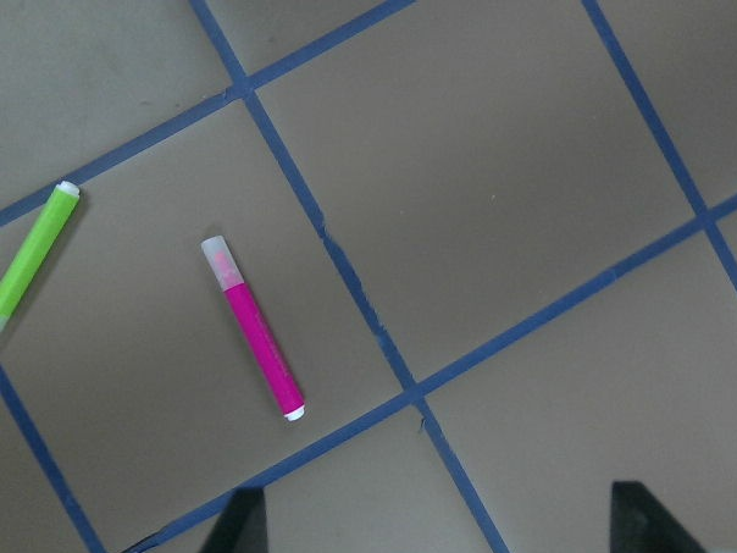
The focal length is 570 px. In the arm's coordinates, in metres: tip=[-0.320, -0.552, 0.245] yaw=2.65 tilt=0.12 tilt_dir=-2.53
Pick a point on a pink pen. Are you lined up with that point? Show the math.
Pink pen: pixel (256, 330)
Where the gripper would land: (393, 377)
Error right in the picture ≈ -0.091 m
Error up in the picture ≈ 0.034 m
Picture right, in the arm's axes = (cos(yaw), sin(yaw)) = (cos(2.65), sin(2.65)) = (-0.882, 0.472)
Picture up, in the arm's axes = (-sin(yaw), cos(yaw)) = (-0.472, -0.882)
Move = error right × picture right + error up × picture up = -0.091 × (-0.882, 0.472) + 0.034 × (-0.472, -0.882) = (0.064, -0.073) m
Target = tip + move = (-0.320, -0.552) + (0.064, -0.073) = (-0.256, -0.625) m
Distance to move = √(0.064² + (-0.073)²) = 0.097 m
Lined up (within 0.02 m)? 0.097 ≥ 0.02, so no
